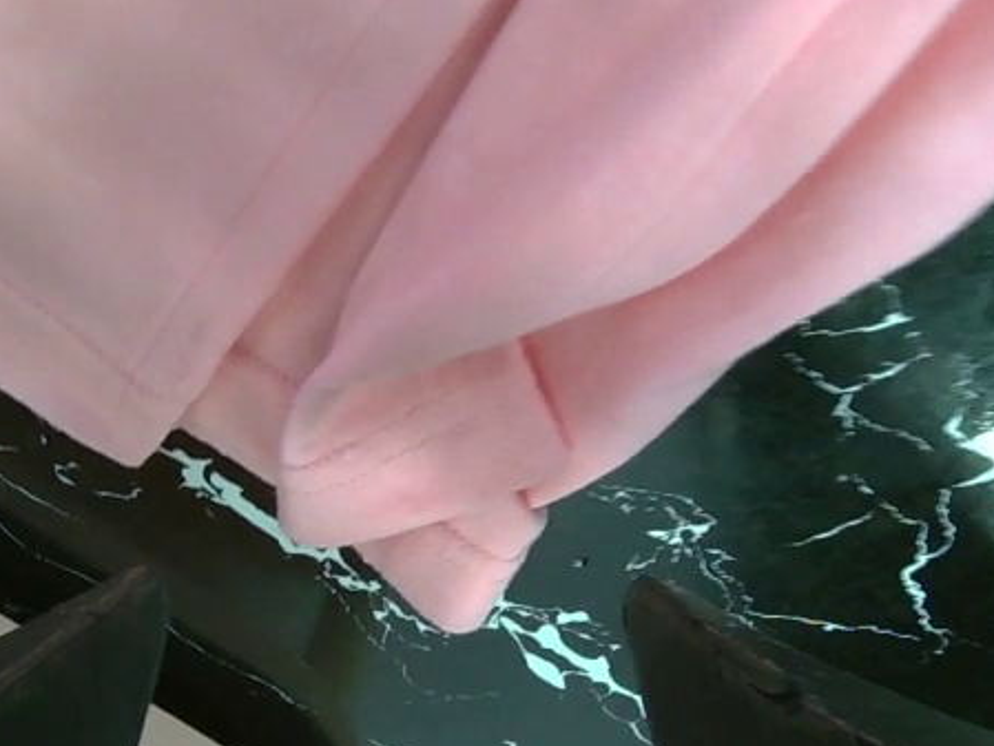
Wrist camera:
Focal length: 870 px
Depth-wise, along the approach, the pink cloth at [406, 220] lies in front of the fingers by 41 millimeters.
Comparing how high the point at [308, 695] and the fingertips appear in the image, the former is lower.
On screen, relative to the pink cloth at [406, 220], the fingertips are lower.
